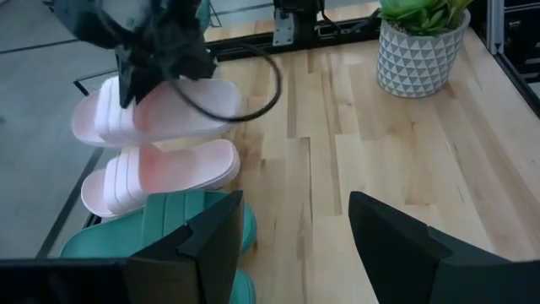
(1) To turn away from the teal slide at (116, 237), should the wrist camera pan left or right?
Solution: Right.
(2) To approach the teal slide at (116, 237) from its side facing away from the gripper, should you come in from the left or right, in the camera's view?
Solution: Left.
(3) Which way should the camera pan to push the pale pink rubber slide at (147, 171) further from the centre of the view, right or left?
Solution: Right.
